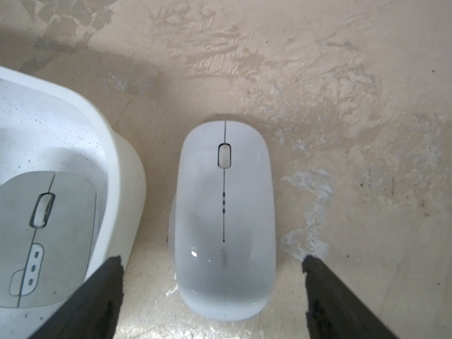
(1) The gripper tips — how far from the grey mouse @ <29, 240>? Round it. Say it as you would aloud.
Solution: eleven centimetres
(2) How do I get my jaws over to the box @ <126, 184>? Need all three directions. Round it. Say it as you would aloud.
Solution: four centimetres left / two centimetres up / three centimetres forward
